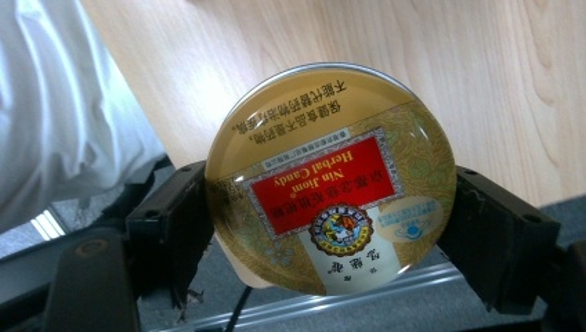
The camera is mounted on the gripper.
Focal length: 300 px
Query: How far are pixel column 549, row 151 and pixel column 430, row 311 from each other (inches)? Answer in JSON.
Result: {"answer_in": 43.6}
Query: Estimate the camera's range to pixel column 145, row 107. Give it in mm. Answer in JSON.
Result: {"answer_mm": 278}
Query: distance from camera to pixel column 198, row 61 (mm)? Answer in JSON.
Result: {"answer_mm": 261}
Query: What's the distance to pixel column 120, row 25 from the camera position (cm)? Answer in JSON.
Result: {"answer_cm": 25.1}
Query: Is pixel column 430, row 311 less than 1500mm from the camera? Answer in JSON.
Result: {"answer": true}
